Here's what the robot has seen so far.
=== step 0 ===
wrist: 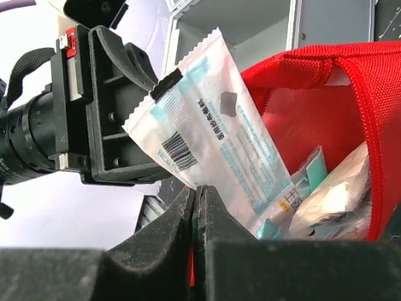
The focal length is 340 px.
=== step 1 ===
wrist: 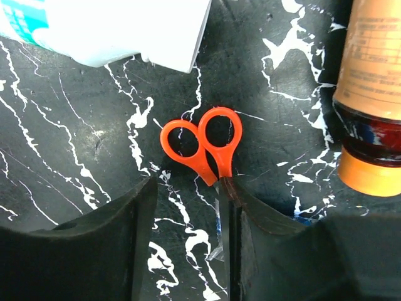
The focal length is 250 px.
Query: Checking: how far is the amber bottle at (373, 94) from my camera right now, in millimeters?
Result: Roughly 86 mm.
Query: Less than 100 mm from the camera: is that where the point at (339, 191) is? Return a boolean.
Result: False
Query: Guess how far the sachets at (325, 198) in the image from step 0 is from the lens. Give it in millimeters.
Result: Estimated at 175 mm.
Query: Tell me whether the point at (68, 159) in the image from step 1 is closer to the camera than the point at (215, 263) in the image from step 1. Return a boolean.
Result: True
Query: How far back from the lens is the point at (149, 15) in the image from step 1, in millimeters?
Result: That's 78 mm.
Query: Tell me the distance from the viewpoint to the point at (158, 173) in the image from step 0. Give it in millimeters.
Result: About 208 mm from the camera.
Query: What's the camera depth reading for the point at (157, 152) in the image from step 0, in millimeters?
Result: 140 mm or so.
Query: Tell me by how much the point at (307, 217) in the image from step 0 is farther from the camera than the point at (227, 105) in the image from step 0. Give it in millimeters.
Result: It's 43 mm farther away.
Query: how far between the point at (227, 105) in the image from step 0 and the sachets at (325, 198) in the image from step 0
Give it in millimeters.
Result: Around 81 mm.
